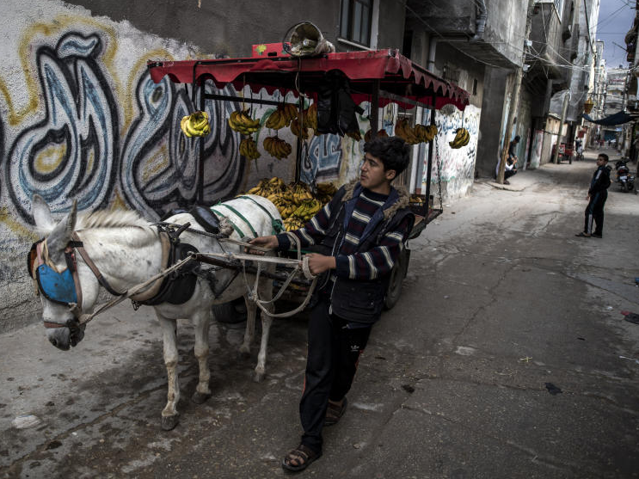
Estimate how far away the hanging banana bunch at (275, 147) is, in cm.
605.1
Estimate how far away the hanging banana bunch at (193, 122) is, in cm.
475.4
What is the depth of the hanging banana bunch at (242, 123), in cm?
493.8
